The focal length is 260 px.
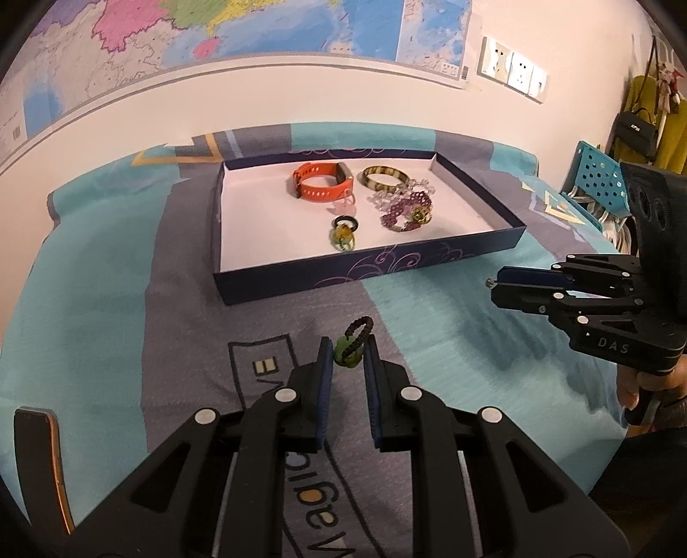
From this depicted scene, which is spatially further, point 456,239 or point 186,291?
point 456,239

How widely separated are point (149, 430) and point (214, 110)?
37.2 centimetres

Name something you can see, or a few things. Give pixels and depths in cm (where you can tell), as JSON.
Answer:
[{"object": "orange watch", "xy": [320, 184]}, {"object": "tortoiseshell bangle", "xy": [384, 179]}, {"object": "yellow ring", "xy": [342, 238]}, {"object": "purple bead bracelet", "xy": [406, 210]}, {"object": "dark blue tray", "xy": [373, 268], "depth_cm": 19.2}, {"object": "blue perforated chair", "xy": [599, 183]}]

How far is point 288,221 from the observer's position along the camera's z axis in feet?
0.775

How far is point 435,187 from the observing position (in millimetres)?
324

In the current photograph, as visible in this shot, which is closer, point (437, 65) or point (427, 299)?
point (427, 299)

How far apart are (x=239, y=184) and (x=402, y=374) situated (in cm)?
27.5

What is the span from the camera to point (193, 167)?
306mm

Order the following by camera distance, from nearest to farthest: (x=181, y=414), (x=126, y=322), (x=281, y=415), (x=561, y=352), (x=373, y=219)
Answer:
(x=281, y=415) < (x=181, y=414) < (x=126, y=322) < (x=561, y=352) < (x=373, y=219)

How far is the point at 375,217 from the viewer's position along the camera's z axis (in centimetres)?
25.4

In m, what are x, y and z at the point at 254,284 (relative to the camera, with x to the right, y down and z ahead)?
(-0.058, 0.005, 0.162)

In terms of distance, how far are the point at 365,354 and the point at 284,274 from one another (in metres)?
0.082

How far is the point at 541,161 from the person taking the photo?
55.2cm

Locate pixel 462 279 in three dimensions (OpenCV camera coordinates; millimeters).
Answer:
(99, 2, 211)

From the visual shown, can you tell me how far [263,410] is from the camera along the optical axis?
0.071 m

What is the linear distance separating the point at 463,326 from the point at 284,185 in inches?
9.15

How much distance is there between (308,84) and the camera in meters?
0.301

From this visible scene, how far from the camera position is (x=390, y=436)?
6.5 centimetres
